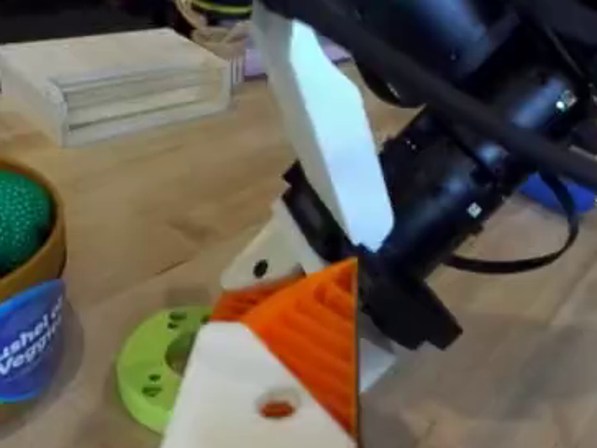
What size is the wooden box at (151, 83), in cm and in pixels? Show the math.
Actual span ≈ 20.5 cm
Edges: (10, 98), (228, 75)
Apparent span = √((228 − 10)² + (98 − 75)²) = 219 px
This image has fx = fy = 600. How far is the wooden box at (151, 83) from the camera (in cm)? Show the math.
Distance = focal length × actual span / apparent span = 600 × 20.5 / 219 = 56.2 cm
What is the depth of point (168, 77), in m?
0.594
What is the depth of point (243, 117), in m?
0.638
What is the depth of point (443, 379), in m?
0.387
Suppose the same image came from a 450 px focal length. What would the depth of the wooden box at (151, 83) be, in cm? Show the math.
Distance = focal length × actual span / apparent span = 450 × 20.5 / 219 = 42.1 cm
